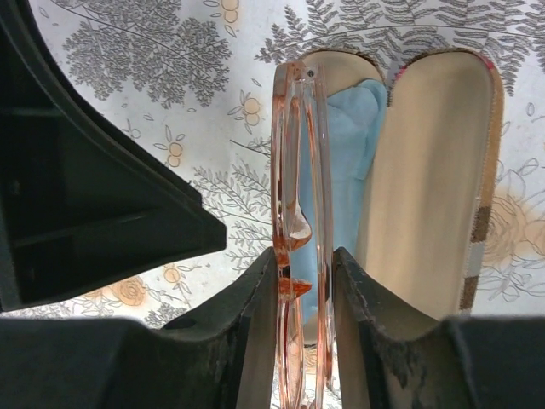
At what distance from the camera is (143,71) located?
9.66 inches

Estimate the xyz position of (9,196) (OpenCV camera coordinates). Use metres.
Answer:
(-0.078, -0.002, 0.117)

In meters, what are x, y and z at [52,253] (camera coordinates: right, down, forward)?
(-0.076, 0.017, 0.135)

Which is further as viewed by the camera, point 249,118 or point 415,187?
point 249,118

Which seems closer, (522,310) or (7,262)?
(7,262)

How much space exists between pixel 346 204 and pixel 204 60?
12.6 cm

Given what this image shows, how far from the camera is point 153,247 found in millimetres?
153

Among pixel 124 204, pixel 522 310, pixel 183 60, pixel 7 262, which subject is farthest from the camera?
pixel 183 60

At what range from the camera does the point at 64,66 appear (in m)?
0.265

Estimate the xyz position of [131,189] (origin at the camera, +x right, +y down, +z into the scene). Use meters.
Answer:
(-0.051, -0.005, 0.141)

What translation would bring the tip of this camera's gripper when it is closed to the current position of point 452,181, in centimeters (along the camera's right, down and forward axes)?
(7.4, -3.1, 2.3)

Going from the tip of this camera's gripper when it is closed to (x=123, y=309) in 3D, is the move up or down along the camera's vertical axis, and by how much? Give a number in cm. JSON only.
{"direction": "down", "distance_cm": 6.2}

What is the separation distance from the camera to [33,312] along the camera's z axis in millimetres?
332

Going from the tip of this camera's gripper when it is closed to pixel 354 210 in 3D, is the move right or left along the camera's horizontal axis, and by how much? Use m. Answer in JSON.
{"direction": "right", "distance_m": 0.028}

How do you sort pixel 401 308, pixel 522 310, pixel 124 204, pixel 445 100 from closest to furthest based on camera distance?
pixel 401 308 → pixel 124 204 → pixel 445 100 → pixel 522 310

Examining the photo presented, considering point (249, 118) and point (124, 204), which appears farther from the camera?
point (249, 118)

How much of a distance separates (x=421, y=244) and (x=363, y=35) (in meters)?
0.116

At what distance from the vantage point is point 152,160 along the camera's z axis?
19.3 centimetres

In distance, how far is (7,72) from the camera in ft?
0.359

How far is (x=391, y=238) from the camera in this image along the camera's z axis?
18.5 centimetres

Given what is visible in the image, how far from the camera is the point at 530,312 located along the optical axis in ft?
0.646

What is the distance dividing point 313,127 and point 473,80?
0.080 metres

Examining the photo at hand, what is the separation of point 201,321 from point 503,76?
0.621 ft

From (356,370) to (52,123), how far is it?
0.376 ft

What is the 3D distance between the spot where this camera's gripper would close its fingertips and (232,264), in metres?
0.117

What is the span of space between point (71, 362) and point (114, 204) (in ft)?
0.378

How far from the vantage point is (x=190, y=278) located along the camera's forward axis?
0.270 metres
